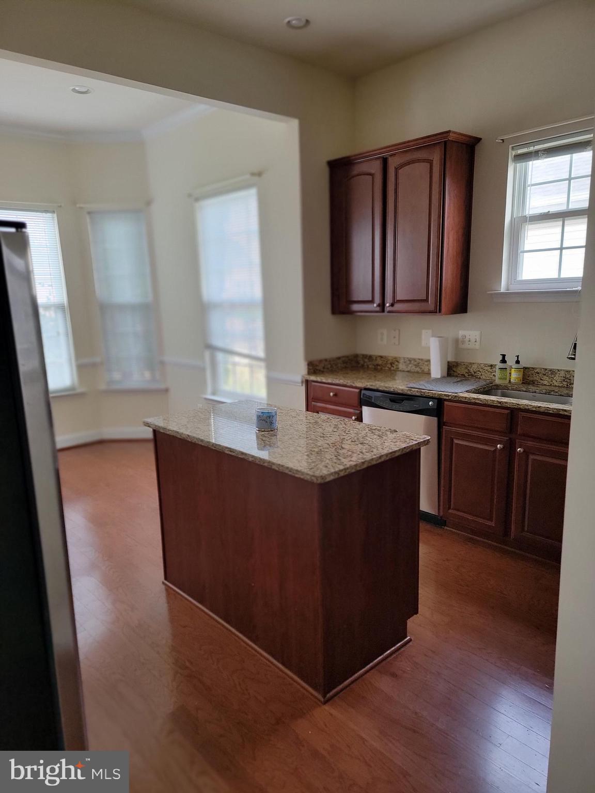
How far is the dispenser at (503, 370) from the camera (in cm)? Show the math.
Opposite edges: (502, 353), (502, 384)
Actual size ≈ 19.7 cm
Size in the image = 384 - 353 = 31 px
Focal length ≈ 550 px
Distance = focal length * actual size / size in the image = 550 * 19.7 / 31 = 349.5 cm
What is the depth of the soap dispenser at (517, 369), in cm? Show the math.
Opposite edges: (517, 354), (516, 384)
Actual size ≈ 18.5 cm
Size in the image = sqrt((517 - 516)^2 + (384 - 354)^2) = 30 px
Distance = focal length * actual size / size in the image = 550 * 18.5 / 30 = 339.2 cm
